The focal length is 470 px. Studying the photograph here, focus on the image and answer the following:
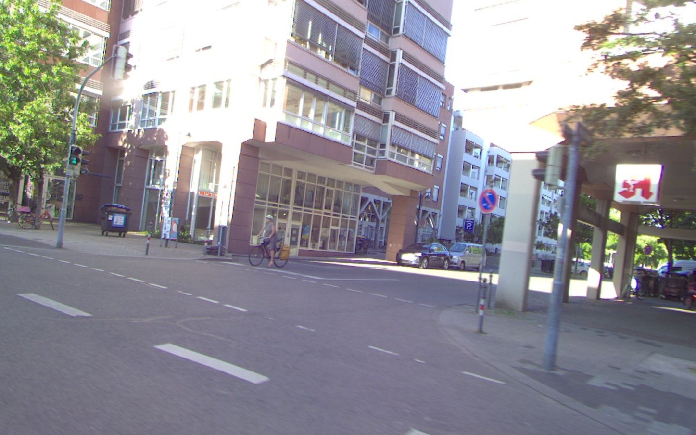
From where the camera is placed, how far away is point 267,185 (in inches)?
1145

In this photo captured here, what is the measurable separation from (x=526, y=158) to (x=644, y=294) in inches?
632

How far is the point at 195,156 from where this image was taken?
2499 cm

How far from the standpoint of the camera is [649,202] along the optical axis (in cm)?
1261

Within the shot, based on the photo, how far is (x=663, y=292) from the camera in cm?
2863

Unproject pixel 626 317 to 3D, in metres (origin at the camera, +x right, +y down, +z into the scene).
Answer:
(8.42, 2.94, 14.93)

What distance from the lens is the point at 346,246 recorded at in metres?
34.7

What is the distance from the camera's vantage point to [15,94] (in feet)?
68.6

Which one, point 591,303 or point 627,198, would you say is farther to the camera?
point 591,303

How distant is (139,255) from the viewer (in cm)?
1507

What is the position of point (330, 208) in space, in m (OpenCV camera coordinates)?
(-1.29, -0.60, 33.45)

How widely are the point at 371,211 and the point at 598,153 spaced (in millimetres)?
41766

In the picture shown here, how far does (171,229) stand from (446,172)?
4773cm

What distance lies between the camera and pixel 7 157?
1946 cm

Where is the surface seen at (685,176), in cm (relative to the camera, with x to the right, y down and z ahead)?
(1062, -123, 1580)

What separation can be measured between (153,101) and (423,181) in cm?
1750

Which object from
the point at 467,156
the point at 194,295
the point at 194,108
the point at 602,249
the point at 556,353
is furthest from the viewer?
the point at 467,156

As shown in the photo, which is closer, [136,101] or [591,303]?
[591,303]

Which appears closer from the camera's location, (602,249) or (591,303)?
(591,303)

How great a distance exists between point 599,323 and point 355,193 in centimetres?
2362

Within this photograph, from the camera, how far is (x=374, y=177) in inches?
1139

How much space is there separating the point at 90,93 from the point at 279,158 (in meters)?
14.1

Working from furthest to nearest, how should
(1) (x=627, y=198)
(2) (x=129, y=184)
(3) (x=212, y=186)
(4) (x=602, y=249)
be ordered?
(2) (x=129, y=184)
(3) (x=212, y=186)
(4) (x=602, y=249)
(1) (x=627, y=198)
